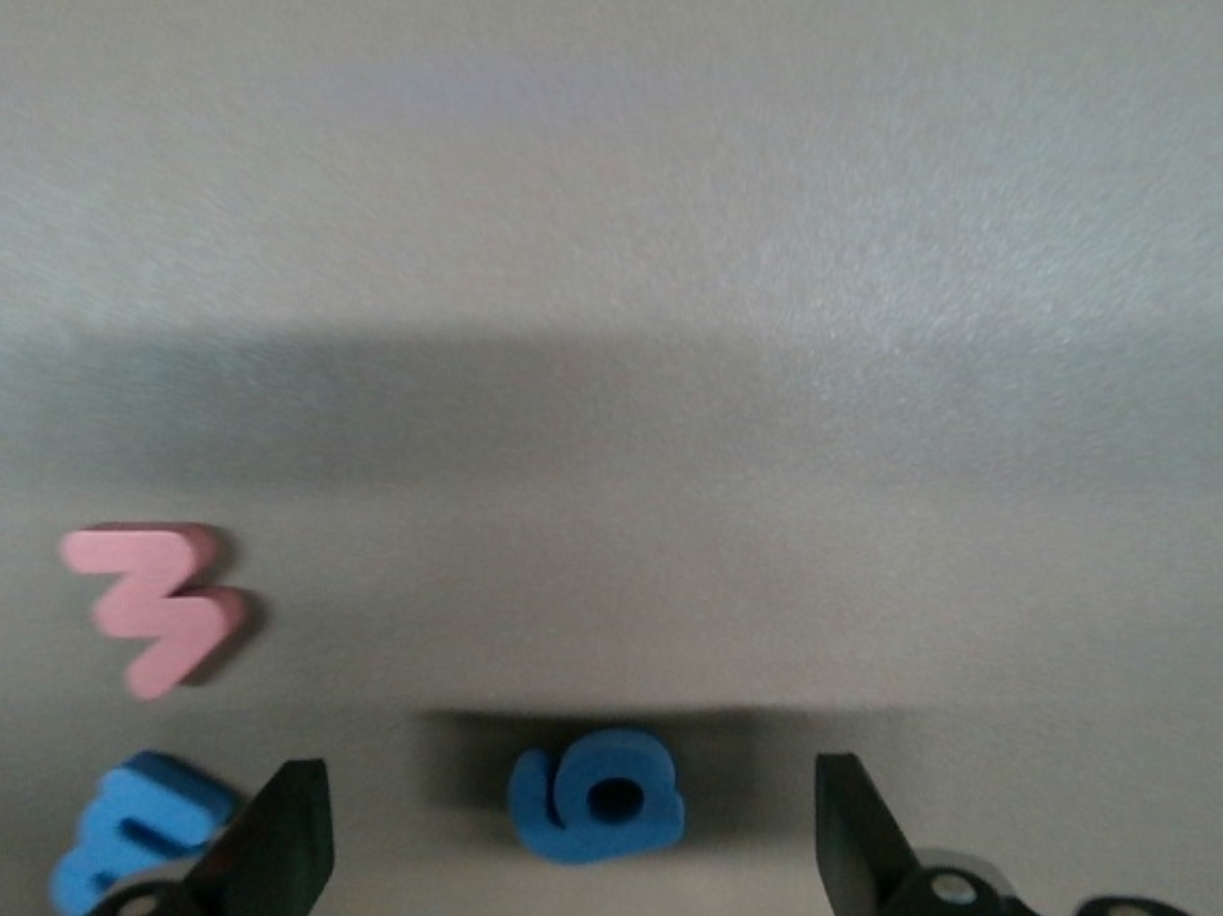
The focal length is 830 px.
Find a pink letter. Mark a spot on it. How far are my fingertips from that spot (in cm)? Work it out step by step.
Where the fingertips would meet: at (574, 767), depth ≈ 16.4 cm
Pink letter: at (152, 603), depth ≈ 15.9 cm
Forward = object depth - fingertip depth = 15.9 - 16.4 = -0.5 cm
Right of the fingertips ≈ -8.2 cm
Down from the fingertips ≈ -3.3 cm
Distance = √(forward² + right² + down²) = √((-0.5)² + (-8.2)² + (-3.3)²) = 8.9 cm
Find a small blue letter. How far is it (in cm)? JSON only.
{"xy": [595, 791], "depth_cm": 16.7}
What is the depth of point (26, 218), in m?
0.156
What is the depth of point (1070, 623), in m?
0.163
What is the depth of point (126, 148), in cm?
15.4
